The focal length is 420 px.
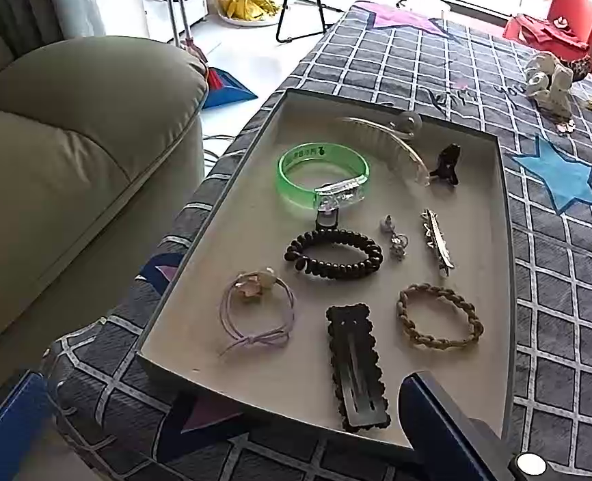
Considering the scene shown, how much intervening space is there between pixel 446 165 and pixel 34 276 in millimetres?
503

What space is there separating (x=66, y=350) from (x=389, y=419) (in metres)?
0.217

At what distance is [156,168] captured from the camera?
605mm

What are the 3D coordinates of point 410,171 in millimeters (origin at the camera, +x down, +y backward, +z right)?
(-57, -343, 97)

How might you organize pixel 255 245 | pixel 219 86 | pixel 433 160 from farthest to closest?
pixel 219 86
pixel 433 160
pixel 255 245

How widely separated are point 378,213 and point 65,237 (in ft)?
1.330

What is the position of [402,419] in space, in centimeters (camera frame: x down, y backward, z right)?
(5.0, -11.0, 3.2)

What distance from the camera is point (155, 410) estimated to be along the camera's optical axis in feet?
0.729

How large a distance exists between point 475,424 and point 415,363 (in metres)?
0.171

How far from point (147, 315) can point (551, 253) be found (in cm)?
33.0

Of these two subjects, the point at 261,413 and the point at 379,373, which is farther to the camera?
the point at 379,373

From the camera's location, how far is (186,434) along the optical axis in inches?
8.46

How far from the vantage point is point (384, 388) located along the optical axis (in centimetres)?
23.5

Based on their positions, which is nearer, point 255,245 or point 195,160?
point 255,245

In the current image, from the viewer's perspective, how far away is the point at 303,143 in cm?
38.3

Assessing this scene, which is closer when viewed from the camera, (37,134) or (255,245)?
(255,245)

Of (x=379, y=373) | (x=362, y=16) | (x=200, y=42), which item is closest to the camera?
(x=379, y=373)

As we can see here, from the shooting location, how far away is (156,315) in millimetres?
231

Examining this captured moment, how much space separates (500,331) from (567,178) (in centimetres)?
24.9

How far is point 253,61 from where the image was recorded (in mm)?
1659

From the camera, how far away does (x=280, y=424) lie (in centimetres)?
20.3

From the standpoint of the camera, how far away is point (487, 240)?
320mm

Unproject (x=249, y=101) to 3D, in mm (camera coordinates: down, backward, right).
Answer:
(-500, -1456, -154)
